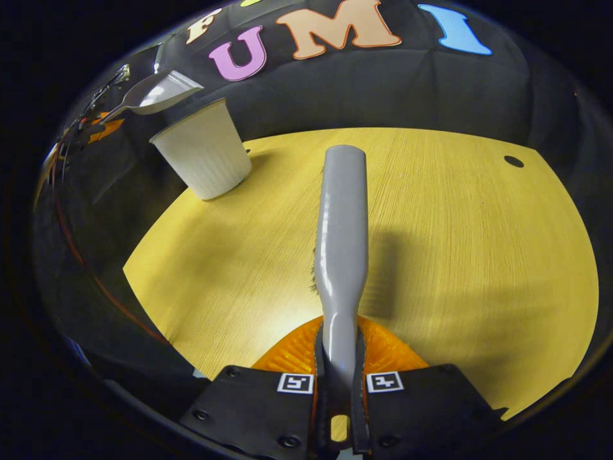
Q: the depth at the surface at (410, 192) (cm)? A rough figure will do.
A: 21 cm
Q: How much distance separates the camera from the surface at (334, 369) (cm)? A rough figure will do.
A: 8 cm
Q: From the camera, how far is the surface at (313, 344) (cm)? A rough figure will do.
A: 9 cm
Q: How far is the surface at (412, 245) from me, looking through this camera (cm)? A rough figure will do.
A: 17 cm
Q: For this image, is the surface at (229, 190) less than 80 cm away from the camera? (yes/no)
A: Yes
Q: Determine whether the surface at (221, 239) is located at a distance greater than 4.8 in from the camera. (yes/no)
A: Yes
